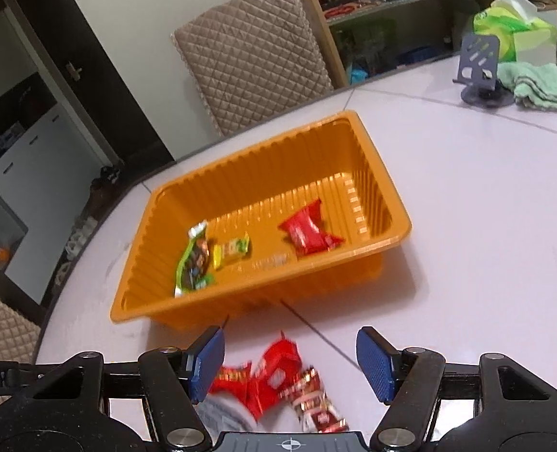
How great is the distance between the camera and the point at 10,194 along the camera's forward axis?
187.8 cm

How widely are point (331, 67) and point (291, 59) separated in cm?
14.0

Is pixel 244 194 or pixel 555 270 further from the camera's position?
pixel 244 194

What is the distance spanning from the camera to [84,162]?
2.766 m

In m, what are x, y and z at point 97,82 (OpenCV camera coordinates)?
(-1.574, -1.264, 2.680)

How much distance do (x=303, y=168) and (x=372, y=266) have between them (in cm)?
17.5

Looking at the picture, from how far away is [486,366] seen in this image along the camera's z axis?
7.5 cm

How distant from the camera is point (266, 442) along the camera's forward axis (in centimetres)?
5.5

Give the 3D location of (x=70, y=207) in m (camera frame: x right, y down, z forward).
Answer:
(-1.606, -0.159, 2.440)

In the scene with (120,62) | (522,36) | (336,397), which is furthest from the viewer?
(120,62)

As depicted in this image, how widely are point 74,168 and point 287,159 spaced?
2.813 m

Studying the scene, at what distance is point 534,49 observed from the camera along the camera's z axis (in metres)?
0.412

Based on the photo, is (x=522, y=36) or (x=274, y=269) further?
(x=522, y=36)

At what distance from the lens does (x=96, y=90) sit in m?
2.724

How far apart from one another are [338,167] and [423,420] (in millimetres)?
381

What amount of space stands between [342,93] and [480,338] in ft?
1.650

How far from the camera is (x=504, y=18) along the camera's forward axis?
42.5cm

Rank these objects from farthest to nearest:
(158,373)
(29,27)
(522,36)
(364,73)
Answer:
(29,27) > (364,73) > (522,36) > (158,373)

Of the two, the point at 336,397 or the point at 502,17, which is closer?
the point at 336,397

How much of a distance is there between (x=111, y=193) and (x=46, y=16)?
174.5cm

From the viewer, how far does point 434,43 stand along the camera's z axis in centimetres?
121.8

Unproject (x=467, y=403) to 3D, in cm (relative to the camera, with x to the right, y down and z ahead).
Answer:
(12.8, 11.9, 19.8)

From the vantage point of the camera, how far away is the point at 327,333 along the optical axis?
287mm
